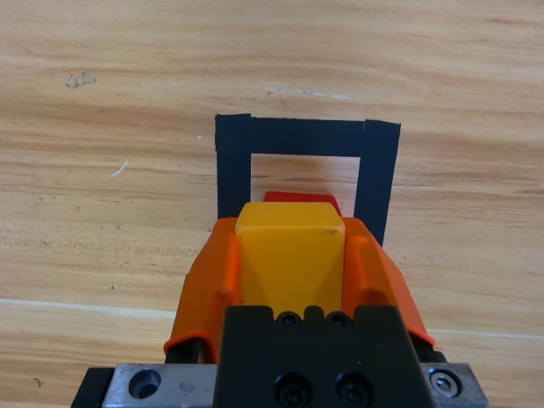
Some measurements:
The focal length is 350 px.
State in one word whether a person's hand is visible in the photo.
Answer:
No
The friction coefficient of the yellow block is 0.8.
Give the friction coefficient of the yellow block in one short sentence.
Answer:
The yellow block's friction coefficient is 0.8.
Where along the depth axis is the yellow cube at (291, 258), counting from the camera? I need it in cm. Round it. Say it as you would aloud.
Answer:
thirteen centimetres
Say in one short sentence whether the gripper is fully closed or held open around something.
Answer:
The gripper is held open around a yellow block.
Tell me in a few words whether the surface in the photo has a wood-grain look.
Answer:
Yes, it does.
